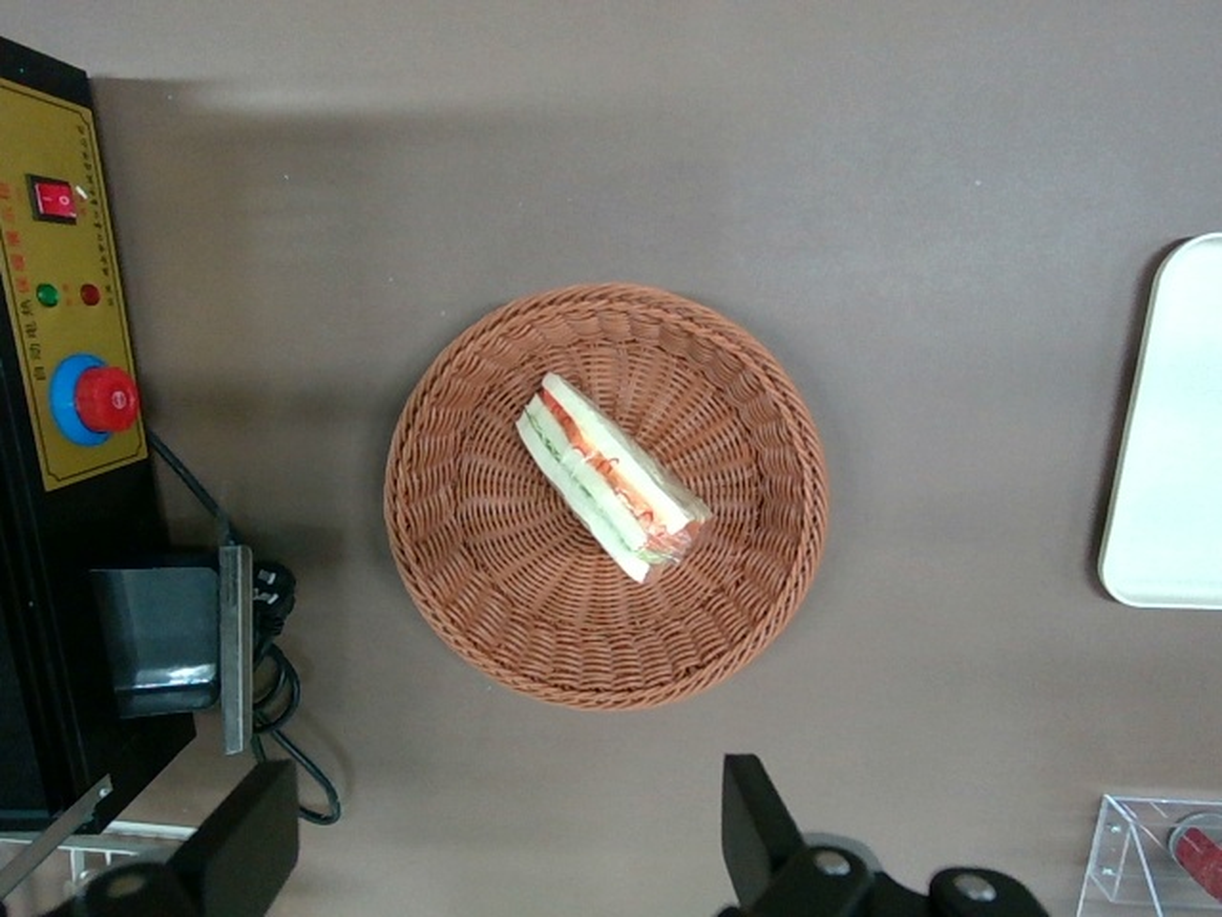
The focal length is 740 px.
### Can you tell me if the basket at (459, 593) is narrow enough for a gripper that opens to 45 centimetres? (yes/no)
Yes

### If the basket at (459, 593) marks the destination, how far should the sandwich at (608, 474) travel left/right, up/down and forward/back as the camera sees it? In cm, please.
11 centimetres to the left, then 9 centimetres down, then 9 centimetres forward

